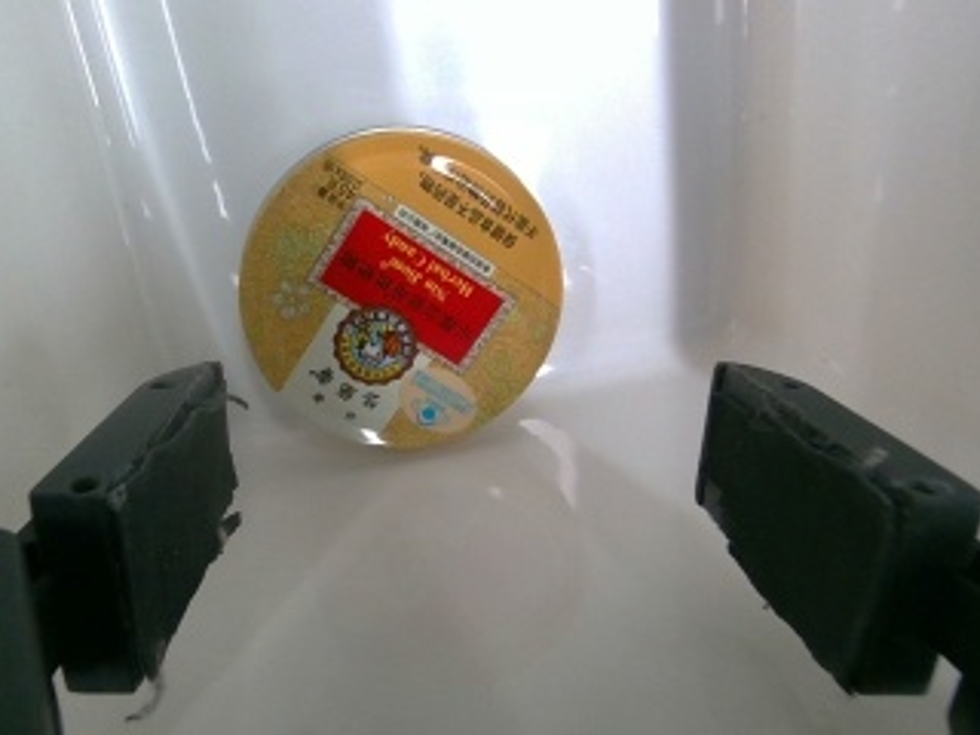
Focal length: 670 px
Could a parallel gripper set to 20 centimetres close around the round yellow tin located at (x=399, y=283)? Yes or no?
yes

